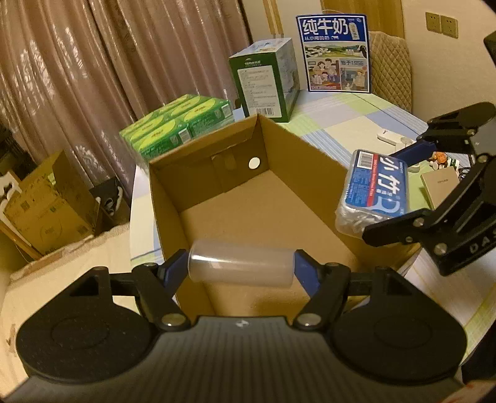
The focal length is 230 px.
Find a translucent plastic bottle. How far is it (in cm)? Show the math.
Location: (241, 266)
Endpoints: (239, 284), (243, 244)
Size in the image = sqrt((243 - 239)**2 + (284 - 244)**2) = 40 px
Actual size ~ 2.6 cm
Depth = focal length * actual size / size in the image = 230 * 2.6 / 40 = 14.9 cm
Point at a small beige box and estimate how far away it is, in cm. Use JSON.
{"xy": [440, 189], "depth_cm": 29.0}
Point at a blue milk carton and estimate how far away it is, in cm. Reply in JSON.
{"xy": [336, 53], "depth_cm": 59.0}
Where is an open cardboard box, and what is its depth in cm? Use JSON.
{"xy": [310, 164], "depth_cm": 30.9}
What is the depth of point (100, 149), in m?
1.415
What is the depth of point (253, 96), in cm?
57.7
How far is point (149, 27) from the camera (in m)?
1.058
